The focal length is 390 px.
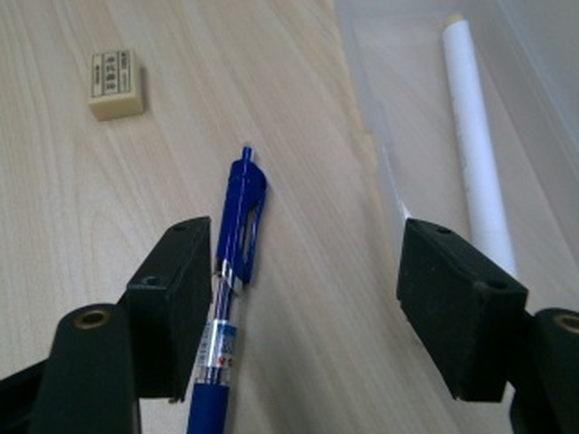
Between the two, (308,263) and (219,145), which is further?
(219,145)

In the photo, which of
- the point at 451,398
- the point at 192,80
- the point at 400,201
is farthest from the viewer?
the point at 192,80

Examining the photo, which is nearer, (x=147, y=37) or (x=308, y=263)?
(x=308, y=263)

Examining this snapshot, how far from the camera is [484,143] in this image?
164 millimetres

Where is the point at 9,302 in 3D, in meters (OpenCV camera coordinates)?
(-0.107, 0.033, 0.144)

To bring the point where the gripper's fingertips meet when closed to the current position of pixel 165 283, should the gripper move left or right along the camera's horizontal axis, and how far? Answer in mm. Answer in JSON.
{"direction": "left", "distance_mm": 25}

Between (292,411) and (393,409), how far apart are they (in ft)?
0.111

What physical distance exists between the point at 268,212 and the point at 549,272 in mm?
110

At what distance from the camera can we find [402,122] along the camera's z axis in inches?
7.24

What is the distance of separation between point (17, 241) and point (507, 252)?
0.189 m

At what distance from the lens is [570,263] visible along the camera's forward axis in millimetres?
156

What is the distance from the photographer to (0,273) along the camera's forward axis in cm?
14.9

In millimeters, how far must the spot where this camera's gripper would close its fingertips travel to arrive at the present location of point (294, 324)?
45

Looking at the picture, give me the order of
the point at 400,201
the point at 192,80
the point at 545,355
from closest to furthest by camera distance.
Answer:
the point at 545,355
the point at 400,201
the point at 192,80

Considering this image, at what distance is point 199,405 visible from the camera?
0.122m

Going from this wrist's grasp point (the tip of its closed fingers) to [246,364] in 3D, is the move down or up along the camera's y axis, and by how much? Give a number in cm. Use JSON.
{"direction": "down", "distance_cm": 4.5}

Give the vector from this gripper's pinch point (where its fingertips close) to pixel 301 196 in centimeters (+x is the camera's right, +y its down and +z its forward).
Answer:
(0.2, -1.5, 5.4)

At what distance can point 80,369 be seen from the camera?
54 mm

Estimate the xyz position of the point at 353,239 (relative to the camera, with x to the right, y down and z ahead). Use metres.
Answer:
(0.025, 0.009, 0.159)

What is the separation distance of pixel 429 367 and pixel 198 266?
0.313ft

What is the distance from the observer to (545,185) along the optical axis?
0.559 feet

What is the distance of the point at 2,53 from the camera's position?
0.200 meters

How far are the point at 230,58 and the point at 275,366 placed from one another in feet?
0.493

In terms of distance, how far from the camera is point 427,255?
0.088m

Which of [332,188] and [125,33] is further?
[125,33]

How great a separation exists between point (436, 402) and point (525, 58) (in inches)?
6.75

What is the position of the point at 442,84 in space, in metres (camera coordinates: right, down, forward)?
(0.074, -0.065, 0.194)
